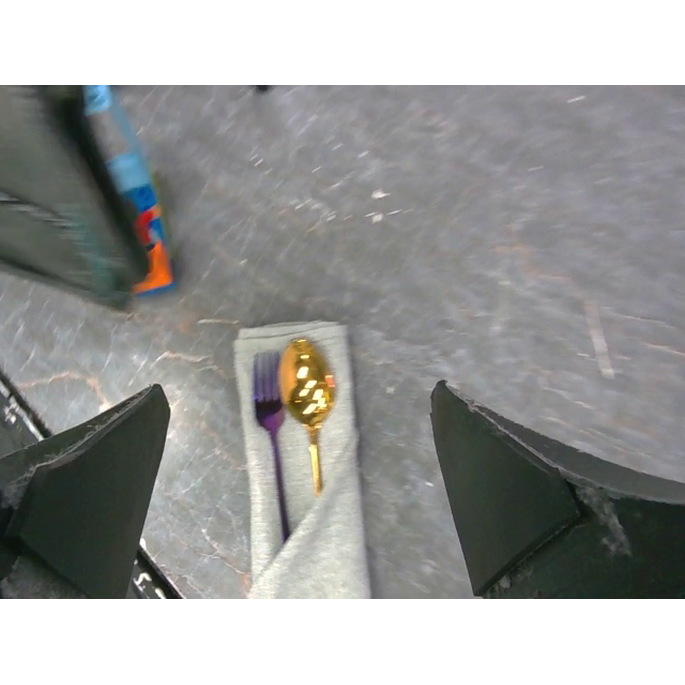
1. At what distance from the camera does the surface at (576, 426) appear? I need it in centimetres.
39.7 centimeters
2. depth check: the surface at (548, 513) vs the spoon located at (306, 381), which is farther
the spoon located at (306, 381)
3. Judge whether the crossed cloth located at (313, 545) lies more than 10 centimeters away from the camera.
yes
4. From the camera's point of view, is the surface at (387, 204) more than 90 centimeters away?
no
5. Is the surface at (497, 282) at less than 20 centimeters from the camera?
no
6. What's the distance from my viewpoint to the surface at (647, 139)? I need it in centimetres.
48.6 centimeters
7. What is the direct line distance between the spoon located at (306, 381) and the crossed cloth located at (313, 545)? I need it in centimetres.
11.9 centimeters
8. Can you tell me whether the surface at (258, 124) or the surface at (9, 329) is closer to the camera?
the surface at (9, 329)
